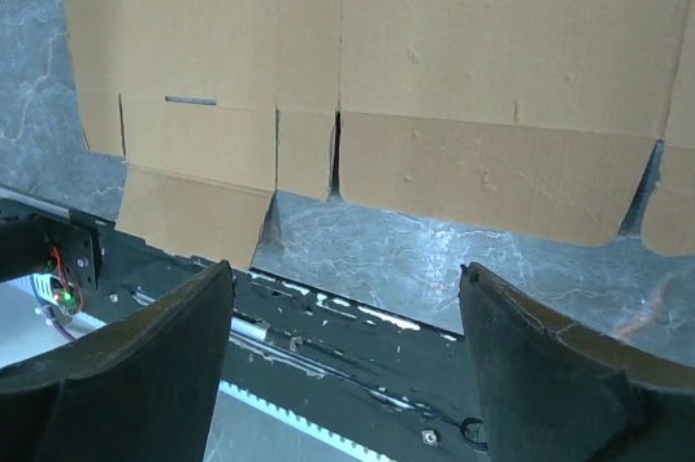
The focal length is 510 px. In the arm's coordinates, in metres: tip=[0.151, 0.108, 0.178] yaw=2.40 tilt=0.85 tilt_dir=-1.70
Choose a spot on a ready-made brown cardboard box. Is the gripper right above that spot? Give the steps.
Ready-made brown cardboard box: at (504, 55)
Going straight down, the gripper lands at: (507, 191)
Error right in the image ≈ -0.006 m
Error up in the image ≈ 0.075 m
Image right, in the arm's axes = (cos(yaw), sin(yaw)) = (cos(2.40), sin(2.40)) = (-0.737, 0.675)
Image up, in the arm's axes = (-sin(yaw), cos(yaw)) = (-0.675, -0.737)
Move = error right × image right + error up × image up = -0.006 × (-0.737, 0.675) + 0.075 × (-0.675, -0.737) = (-0.046, -0.059) m
Goal = tip + move = (0.151, 0.108) + (-0.046, -0.059) = (0.105, 0.049) m
Length of the move = √((-0.046)² + (-0.059)²) = 0.075 m
Lined up (within 0.02 m)? 0.075 ≥ 0.02, so no
